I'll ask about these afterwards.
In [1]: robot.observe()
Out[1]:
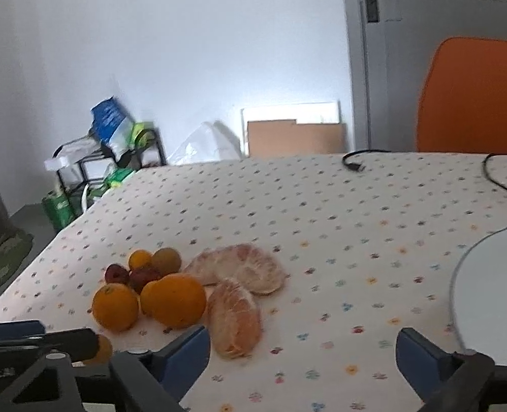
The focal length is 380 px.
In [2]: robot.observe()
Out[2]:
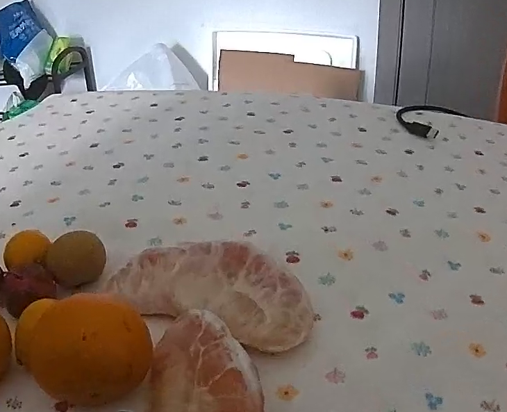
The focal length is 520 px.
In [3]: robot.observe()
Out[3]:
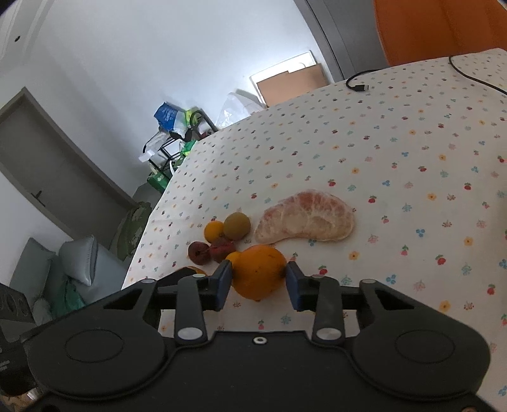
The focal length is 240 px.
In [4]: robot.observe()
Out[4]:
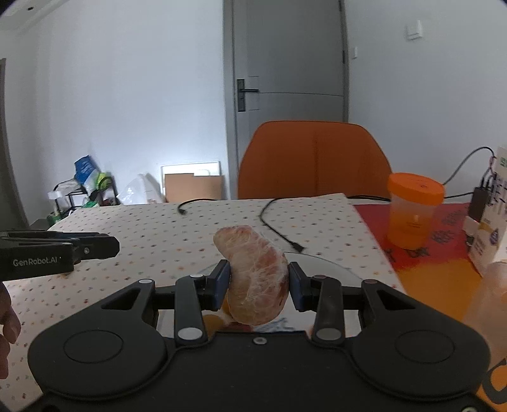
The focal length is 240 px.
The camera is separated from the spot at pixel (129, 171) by 1.70 m.
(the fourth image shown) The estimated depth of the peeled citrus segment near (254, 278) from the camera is 0.13 m.
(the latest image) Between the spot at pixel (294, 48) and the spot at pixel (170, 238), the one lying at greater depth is the spot at pixel (294, 48).
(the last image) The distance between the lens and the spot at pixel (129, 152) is 1.64 m.
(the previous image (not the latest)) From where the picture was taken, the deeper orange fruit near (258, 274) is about 0.14 m away.
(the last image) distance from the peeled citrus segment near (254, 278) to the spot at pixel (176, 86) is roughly 1.73 m
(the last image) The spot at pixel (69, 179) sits 1.69 m from the camera.
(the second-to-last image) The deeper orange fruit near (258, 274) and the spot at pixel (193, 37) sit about 1.71 m from each other.
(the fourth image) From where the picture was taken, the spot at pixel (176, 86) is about 1.46 m away.
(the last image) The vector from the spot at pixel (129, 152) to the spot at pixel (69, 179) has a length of 0.79 m.
